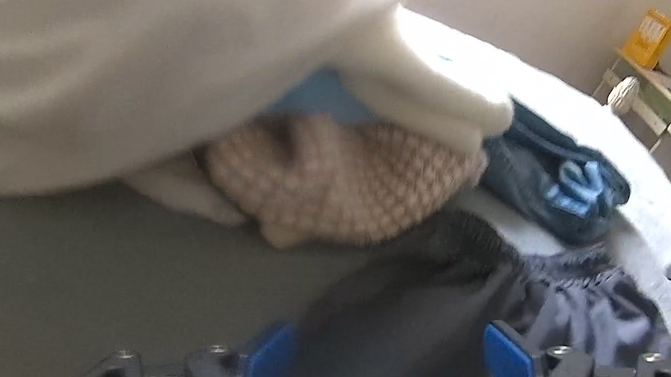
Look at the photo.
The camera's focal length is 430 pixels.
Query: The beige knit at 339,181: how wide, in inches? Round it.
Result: Around 3 inches across.
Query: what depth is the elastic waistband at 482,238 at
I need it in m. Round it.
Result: Estimated at 0.34 metres.
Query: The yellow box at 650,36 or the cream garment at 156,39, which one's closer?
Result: The cream garment, I think.
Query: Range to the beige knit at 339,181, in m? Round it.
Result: 0.29 metres or so.
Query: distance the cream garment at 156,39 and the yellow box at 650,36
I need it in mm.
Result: Best guess: 2046 millimetres.
